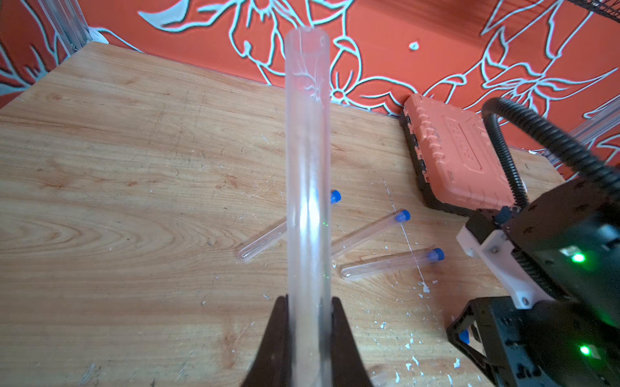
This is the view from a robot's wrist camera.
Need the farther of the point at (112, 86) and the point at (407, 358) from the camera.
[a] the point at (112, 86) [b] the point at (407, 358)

[a] the point at (112, 86)

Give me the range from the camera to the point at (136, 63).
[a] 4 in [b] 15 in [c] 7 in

[b] 15 in

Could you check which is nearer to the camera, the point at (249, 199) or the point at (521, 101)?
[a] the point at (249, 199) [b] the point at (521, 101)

[a] the point at (249, 199)

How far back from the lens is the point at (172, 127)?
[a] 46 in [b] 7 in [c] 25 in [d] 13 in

[d] 13 in

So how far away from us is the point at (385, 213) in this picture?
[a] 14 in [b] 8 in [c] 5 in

[a] 14 in

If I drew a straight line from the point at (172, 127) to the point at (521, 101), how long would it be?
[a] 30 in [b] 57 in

[a] 30 in

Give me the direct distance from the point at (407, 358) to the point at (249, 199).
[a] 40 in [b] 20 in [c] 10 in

[c] 10 in

